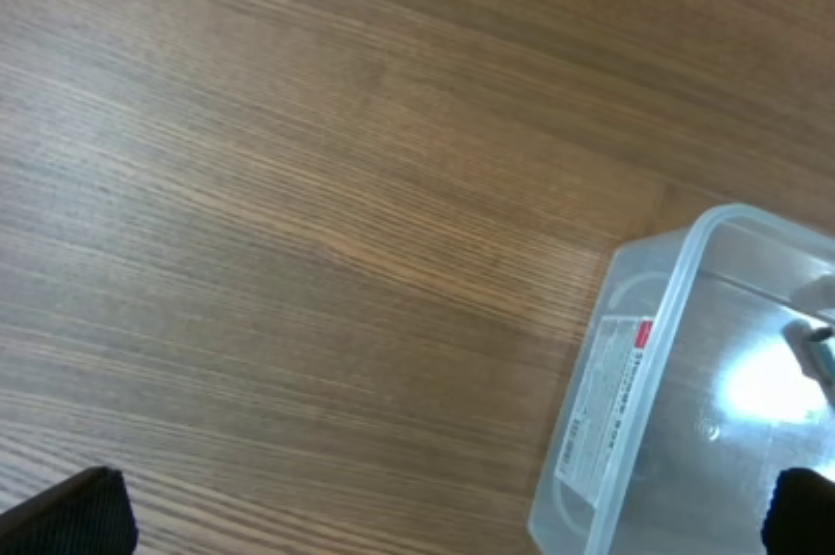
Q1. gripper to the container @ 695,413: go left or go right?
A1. Hmm, right.

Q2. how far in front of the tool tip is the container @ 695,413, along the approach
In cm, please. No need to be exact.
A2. 22 centimetres along the approach axis.

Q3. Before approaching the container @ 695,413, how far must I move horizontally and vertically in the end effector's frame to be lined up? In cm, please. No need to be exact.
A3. It's 13 centimetres to the right and 16 centimetres down in the gripper's frame.

